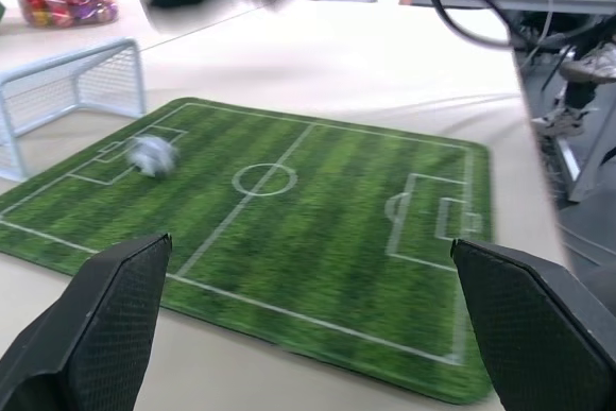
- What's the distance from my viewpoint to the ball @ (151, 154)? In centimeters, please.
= 23.6
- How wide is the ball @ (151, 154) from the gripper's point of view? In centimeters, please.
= 2.5
